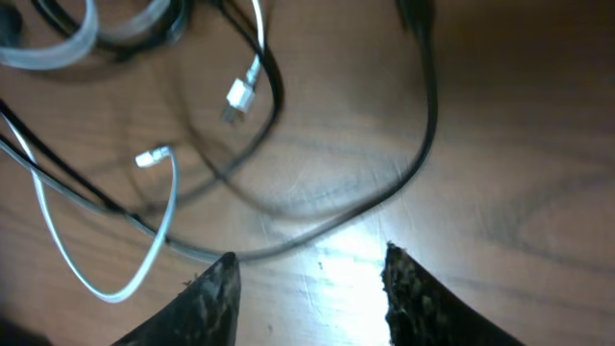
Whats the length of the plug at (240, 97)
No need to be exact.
about 3cm
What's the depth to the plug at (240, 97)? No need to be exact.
about 19cm
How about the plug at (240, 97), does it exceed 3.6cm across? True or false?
false
